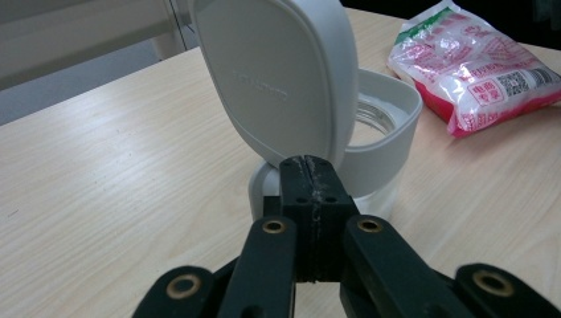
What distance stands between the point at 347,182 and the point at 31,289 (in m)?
0.242

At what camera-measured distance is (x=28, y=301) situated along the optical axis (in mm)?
204

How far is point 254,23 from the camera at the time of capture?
8.5cm

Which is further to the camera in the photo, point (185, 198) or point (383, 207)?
point (185, 198)

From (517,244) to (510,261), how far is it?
0.017 m

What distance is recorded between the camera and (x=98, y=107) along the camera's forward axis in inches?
15.55

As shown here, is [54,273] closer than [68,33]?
Yes

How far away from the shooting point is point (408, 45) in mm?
339

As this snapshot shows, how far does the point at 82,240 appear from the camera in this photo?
23.7cm

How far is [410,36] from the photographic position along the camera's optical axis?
15.05 inches

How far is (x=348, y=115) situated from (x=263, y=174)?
0.219ft

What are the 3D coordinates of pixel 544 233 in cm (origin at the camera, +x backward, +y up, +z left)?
(-20.1, -5.2, -18.6)

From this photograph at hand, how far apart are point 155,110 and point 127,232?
7.38 inches

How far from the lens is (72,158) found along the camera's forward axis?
31.8 centimetres

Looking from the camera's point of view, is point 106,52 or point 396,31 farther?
point 106,52

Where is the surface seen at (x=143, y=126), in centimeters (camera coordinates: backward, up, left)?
(-34.9, 4.0, 16.7)

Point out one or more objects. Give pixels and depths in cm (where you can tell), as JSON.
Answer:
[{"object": "bag", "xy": [476, 62], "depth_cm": 27.7}, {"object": "jar", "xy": [383, 133]}, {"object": "lid", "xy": [278, 73], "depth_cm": 9.1}]

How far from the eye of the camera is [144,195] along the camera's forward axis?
0.267 meters
